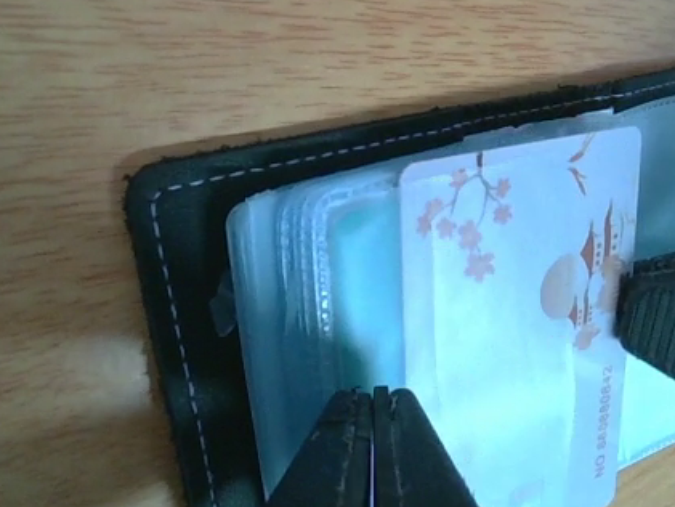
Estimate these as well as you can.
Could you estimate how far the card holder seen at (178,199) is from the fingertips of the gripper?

4.5 centimetres

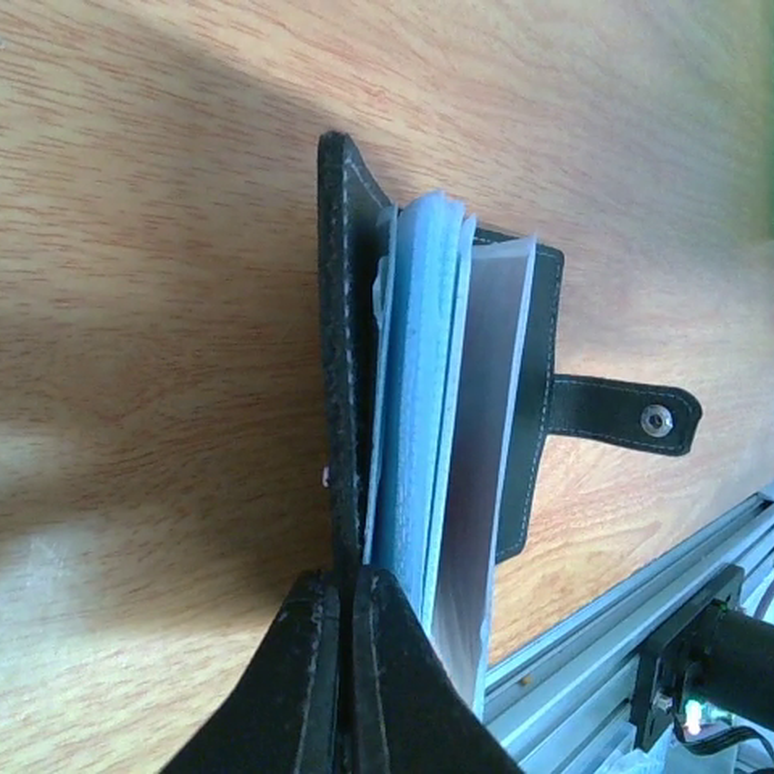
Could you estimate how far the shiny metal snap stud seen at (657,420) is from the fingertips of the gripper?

10.7 centimetres

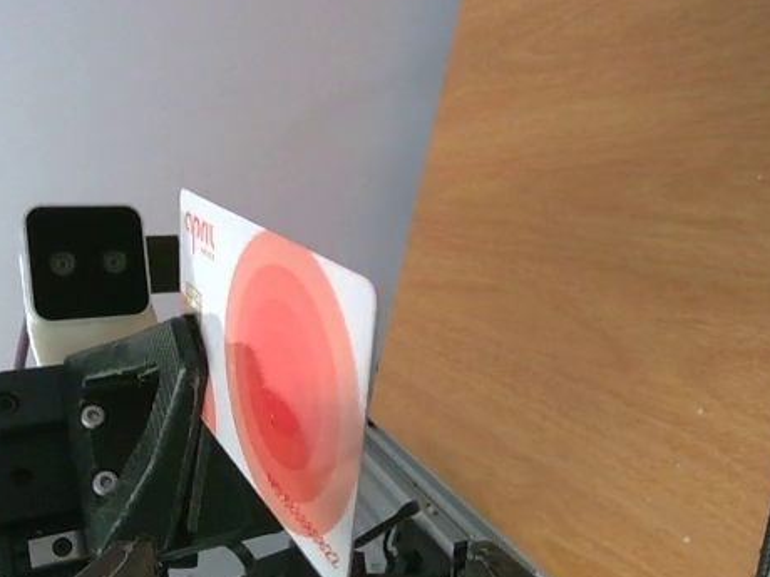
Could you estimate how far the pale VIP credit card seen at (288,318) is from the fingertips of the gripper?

4.1 centimetres

